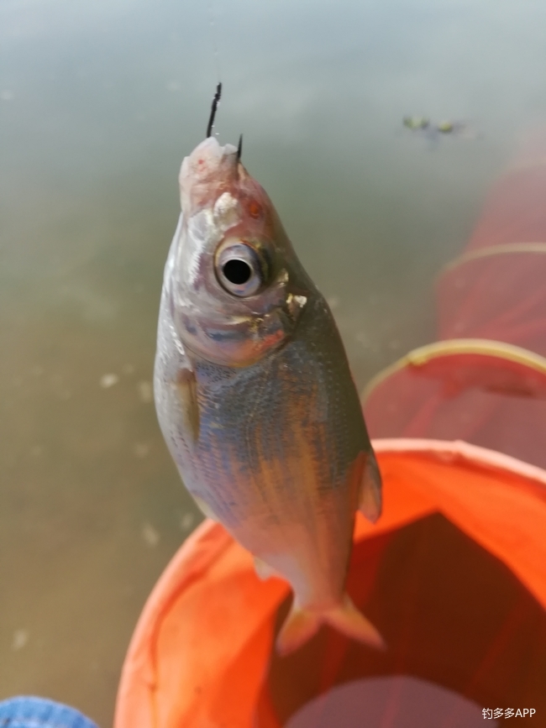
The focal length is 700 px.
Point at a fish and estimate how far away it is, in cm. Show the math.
Location: (263, 394)
Edges: (196, 150), (351, 637)
Size in pixels = sqrt((351 - 196)**2 + (637 - 150)**2) = 511 px
True size ~ 13.5 cm
Depth = focal length * true size / size in pixels = 700 * 13.5 / 511 = 18.5 cm
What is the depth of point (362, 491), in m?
0.208
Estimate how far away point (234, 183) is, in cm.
16.6
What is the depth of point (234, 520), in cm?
20.4
